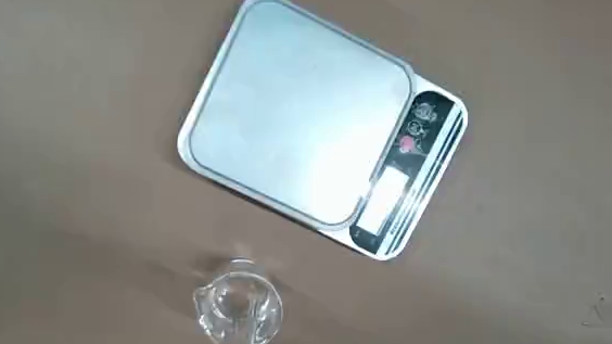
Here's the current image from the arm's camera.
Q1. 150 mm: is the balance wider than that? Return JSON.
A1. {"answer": true}

